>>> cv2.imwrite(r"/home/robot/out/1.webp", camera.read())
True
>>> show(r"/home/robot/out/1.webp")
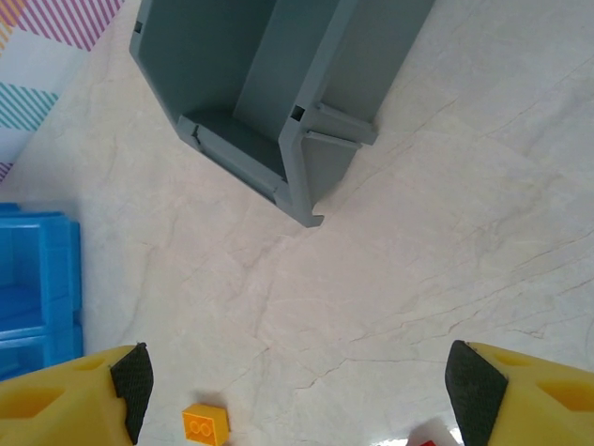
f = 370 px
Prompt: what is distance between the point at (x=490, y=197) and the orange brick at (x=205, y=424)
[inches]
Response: 13.8in

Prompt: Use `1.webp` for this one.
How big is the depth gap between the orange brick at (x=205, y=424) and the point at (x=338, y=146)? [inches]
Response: 5.5in

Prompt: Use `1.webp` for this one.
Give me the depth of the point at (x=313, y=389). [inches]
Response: 13.2in

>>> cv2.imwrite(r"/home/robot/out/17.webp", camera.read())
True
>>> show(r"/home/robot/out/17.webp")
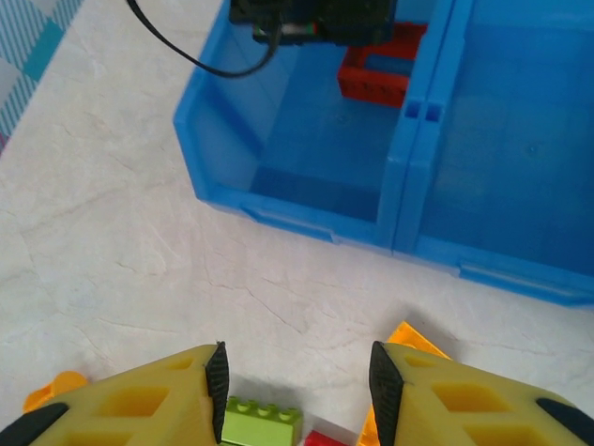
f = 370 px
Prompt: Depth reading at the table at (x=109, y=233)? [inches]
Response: 14.4in

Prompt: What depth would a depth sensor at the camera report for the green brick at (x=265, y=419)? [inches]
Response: 9.9in

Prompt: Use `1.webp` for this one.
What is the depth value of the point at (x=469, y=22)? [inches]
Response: 9.7in

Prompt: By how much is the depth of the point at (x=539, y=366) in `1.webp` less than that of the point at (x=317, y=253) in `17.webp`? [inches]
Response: 9.1in

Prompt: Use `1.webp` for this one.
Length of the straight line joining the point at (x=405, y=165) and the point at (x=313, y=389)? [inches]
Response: 8.4in

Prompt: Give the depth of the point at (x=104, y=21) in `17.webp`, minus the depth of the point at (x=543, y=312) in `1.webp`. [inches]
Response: 8.4in

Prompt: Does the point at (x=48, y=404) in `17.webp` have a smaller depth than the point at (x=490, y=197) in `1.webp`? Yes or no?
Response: yes

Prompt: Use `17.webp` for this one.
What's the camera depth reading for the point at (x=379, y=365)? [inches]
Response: 3.3in

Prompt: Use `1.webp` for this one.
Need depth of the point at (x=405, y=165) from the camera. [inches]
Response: 10.9in

